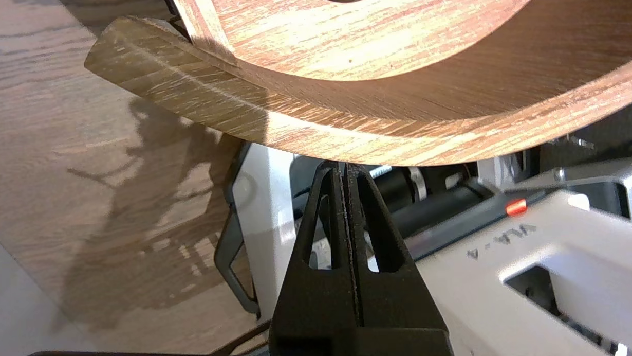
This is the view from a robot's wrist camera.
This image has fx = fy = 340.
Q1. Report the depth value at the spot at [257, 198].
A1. 52.4 cm

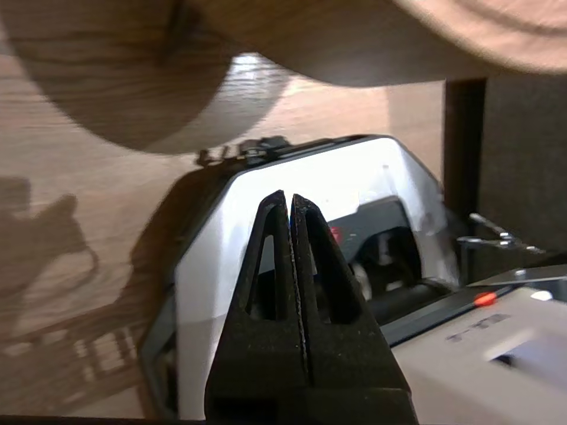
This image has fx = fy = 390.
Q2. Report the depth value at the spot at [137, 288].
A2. 78.9 cm

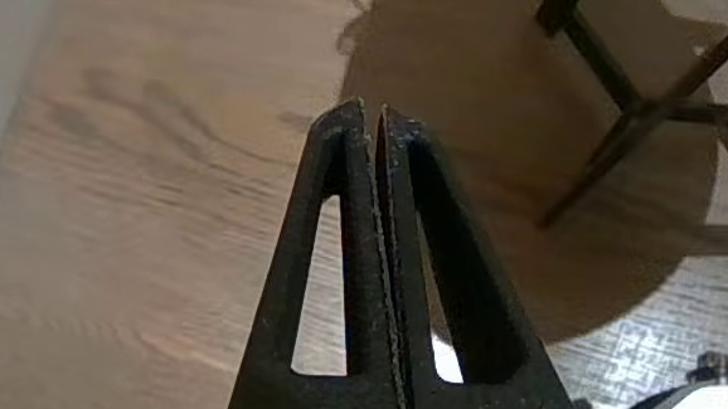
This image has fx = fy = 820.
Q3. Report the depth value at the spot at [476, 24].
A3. 95.3 cm

